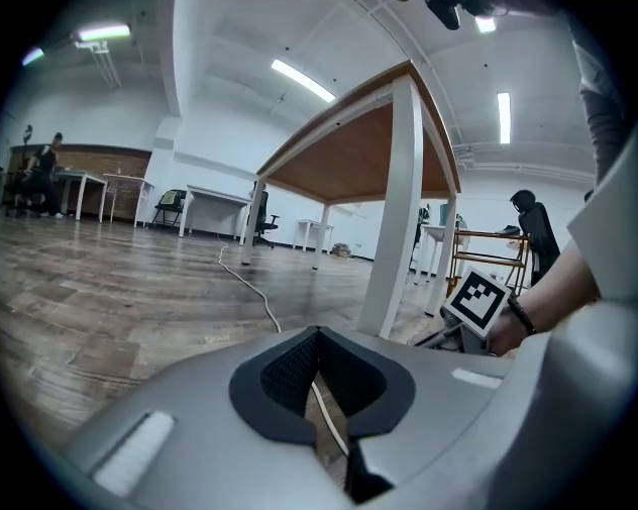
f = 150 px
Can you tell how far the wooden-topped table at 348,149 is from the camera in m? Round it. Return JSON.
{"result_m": 0.6}
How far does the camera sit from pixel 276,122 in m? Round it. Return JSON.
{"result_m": 2.7}
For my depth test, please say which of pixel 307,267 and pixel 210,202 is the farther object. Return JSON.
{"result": "pixel 210,202"}
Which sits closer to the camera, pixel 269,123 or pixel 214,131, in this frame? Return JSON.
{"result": "pixel 214,131"}
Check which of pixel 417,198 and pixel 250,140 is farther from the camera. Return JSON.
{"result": "pixel 250,140"}
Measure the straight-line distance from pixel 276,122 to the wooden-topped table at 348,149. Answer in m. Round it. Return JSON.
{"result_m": 3.4}
